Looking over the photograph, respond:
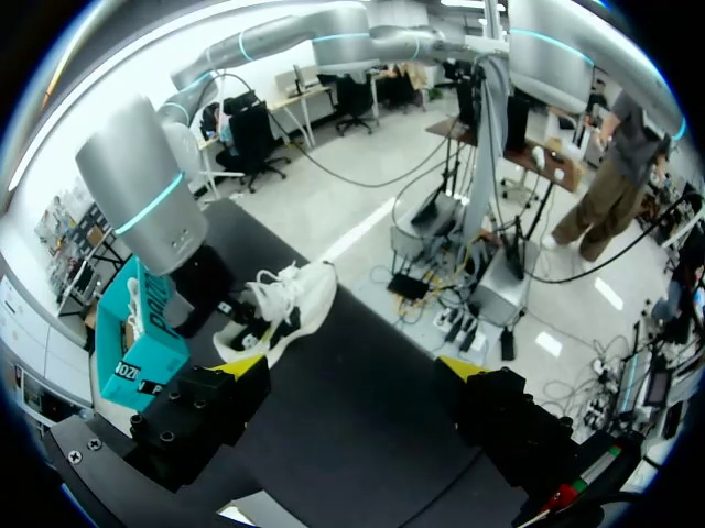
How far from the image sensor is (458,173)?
1.967 meters

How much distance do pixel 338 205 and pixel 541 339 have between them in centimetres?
181.5

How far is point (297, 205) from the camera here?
2036mm

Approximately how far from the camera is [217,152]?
2.377 m

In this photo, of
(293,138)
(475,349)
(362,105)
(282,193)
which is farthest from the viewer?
(293,138)

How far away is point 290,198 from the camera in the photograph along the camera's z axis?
2127mm

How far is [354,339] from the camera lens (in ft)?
1.413

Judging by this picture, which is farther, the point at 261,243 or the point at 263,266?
the point at 261,243

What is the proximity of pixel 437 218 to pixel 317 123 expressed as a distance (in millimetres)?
3180

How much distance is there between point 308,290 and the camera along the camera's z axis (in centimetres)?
43.8

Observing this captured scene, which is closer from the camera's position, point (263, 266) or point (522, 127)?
point (263, 266)

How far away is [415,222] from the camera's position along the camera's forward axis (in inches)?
45.91

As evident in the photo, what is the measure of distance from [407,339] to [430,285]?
0.813m

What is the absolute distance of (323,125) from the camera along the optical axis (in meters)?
3.338

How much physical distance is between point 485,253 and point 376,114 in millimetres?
3065

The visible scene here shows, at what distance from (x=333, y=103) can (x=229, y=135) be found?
1720 millimetres

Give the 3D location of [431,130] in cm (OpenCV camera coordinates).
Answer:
(40.1, -71.7, 99.0)

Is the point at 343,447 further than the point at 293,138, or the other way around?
the point at 293,138

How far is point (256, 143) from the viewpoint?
2030 mm

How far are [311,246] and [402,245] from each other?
2.427ft

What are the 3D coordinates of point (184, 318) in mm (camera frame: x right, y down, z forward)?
(-205, 59, 225)

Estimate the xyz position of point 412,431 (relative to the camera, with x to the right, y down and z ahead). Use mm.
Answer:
(99, 269, 310)

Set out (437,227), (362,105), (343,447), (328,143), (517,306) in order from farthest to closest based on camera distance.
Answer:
(328,143)
(362,105)
(437,227)
(517,306)
(343,447)
